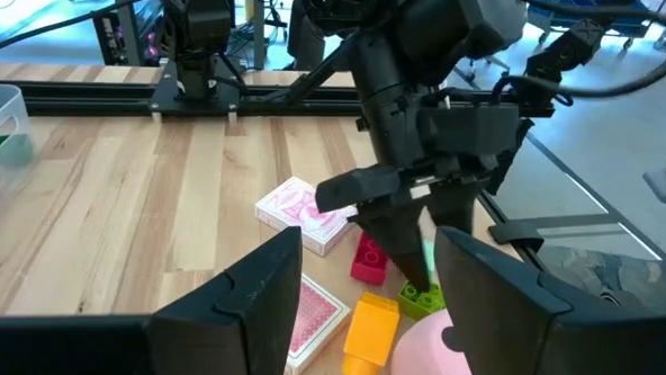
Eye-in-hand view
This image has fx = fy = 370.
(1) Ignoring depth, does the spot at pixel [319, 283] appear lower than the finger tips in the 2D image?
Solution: Yes.
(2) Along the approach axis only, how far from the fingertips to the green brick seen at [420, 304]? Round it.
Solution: 16 cm.
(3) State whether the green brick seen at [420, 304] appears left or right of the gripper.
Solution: Right.
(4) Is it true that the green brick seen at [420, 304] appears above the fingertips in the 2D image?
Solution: No.
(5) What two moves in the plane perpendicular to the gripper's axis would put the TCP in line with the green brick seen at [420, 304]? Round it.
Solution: 6 cm to the right, 15 cm down.
